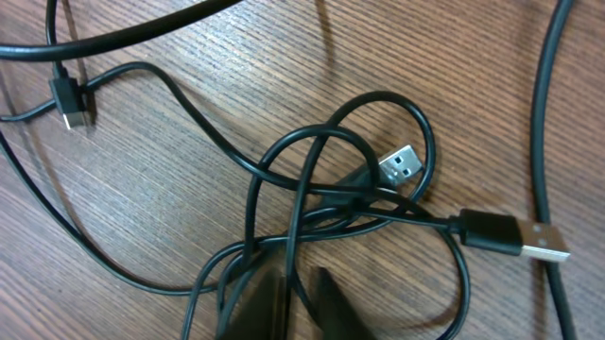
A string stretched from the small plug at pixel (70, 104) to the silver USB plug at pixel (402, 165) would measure 15 cm.
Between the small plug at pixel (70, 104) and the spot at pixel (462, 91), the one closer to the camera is the spot at pixel (462, 91).
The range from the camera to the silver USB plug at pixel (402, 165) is 11 cm.
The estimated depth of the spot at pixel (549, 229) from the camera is 10 cm.
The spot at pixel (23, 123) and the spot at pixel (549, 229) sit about 23 cm from each other.
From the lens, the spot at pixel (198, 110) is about 14 cm away.
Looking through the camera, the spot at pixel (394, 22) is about 12 cm away.
